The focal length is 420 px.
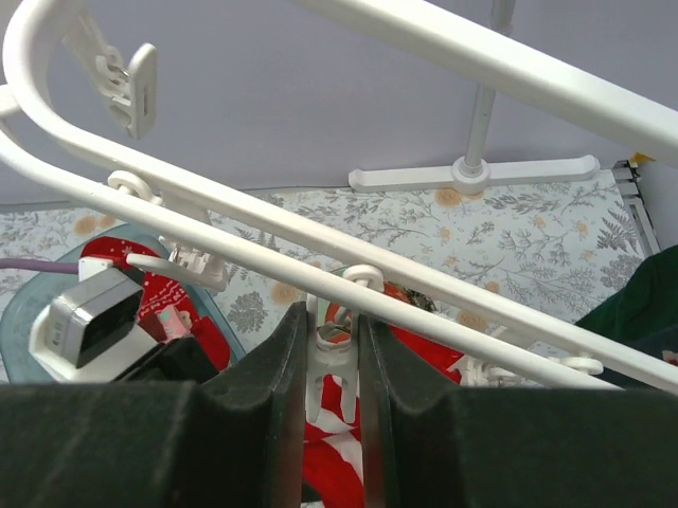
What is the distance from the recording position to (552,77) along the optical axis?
111 millimetres

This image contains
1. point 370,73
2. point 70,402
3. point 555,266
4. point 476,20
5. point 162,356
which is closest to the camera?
point 70,402

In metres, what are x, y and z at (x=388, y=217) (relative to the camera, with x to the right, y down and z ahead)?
(0.075, -0.064, 0.645)

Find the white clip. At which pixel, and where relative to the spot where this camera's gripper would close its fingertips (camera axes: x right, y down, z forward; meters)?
(332, 365), offset (-0.001, 0.016, -0.012)

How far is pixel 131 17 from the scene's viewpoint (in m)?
0.464

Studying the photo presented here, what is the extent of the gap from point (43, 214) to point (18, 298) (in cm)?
24.3

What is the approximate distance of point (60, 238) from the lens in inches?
27.77

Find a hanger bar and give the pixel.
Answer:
(318, 249)

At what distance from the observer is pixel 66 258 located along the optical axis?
0.576 meters

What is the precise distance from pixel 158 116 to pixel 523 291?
566mm

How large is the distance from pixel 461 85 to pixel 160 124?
42.3 cm

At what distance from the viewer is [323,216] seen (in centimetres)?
66.0

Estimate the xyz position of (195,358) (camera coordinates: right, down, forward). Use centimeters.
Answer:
(-9.0, 6.2, 25.9)

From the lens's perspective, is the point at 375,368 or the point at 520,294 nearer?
the point at 375,368

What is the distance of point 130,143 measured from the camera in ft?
2.075

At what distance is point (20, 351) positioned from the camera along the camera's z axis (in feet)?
1.766

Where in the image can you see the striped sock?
[344,471]

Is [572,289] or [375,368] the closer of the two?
[375,368]

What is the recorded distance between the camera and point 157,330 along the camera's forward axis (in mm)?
533

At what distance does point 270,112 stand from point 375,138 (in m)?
0.155
